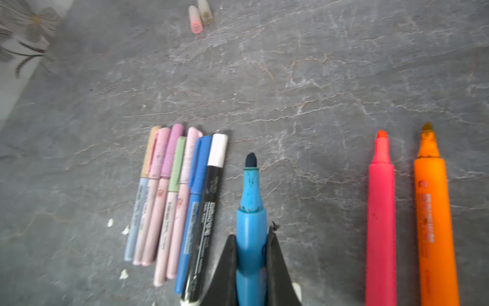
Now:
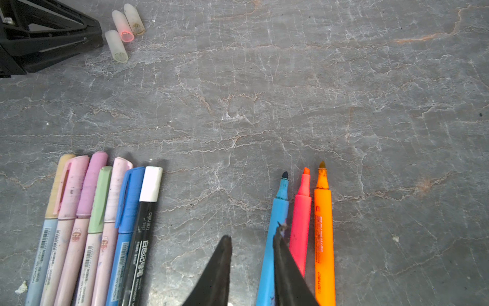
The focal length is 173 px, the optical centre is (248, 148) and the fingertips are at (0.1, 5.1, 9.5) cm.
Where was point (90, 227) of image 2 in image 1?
[169, 186]
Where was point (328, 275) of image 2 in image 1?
[444, 275]
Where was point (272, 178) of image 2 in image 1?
[348, 147]
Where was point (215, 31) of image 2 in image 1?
[278, 1]
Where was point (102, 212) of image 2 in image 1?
[178, 174]
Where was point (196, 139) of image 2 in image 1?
[259, 109]
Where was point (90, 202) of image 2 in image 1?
[170, 165]
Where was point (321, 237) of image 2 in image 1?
[430, 221]
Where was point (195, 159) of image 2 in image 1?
[258, 129]
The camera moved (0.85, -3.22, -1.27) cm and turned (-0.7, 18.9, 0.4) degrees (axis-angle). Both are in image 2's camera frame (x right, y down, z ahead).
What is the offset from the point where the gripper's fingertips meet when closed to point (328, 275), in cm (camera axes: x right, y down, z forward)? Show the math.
Same point in image 1: (444, 275)
Lens distortion: small, but non-square pixels can throw off triangulation
Depth by eye: about 14.2 cm
Right of the camera: about 6.5 cm
Down from the camera: about 9.8 cm
Offset = (right, down, depth) - fingertips = (6.5, 9.8, 14.2) - (0.1, 5.1, 9.5) = (6.4, 4.7, 4.7) cm
If I closed now, would that point be between the fingertips? no
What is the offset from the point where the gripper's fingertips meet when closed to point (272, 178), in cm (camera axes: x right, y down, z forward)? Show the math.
Same point in image 1: (348, 147)
Lens distortion: small
With the camera's turn undone = (348, 147) rotated by (0.7, -18.9, -0.4) degrees = (282, 145)
Shift in y = 145 - 178 = -33 px
Pixels from centre = 145 - 148 = -3 px
Depth = (focal length * move down - pixels from centre * move ahead) / shift = (173 * (-3.22) - (-3) * (-1.27)) / (-33) = (-557.06 - 3.81) / (-33) = -560.87 / (-33) = 17.0 cm
Right of the camera: about 2.3 cm
Down from the camera: about 2.8 cm
Offset = (right, down, depth) - fingertips = (2.3, 2.8, 17.0) - (0.1, 5.1, 9.5) = (2.2, -2.3, 7.5) cm
If I closed now, would that point be between the fingertips? no
